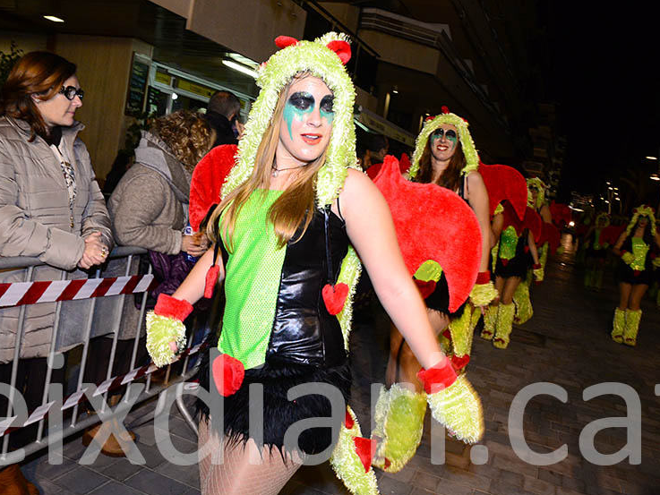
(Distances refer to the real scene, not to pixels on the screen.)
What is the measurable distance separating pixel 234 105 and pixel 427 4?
17374mm

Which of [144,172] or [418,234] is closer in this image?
[418,234]

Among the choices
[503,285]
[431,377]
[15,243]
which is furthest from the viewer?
[503,285]

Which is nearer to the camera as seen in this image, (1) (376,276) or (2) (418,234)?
(1) (376,276)

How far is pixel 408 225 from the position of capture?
8.89 ft

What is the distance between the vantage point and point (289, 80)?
7.17ft

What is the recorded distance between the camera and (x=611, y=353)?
9.59m

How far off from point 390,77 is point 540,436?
17404 millimetres

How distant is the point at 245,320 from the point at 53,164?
5.52 feet

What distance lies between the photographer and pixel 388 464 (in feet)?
13.5

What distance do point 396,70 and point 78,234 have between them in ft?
58.7

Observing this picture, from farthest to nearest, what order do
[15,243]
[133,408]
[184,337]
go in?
[133,408]
[15,243]
[184,337]

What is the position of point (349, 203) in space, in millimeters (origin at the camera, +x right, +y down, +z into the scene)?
(68, -153, 2054)

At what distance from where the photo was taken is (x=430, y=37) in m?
18.7

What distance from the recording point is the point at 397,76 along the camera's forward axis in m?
20.7

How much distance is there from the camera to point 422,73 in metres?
19.6

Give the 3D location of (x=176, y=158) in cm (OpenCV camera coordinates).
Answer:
(-100, -58, 384)

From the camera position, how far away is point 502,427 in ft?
18.2

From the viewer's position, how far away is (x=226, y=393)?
2.02 m

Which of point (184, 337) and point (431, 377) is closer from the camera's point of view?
point (431, 377)

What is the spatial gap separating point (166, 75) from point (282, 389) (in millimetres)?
12849

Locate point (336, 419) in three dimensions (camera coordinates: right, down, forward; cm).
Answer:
(2, 61, 209)

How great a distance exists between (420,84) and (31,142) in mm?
19870
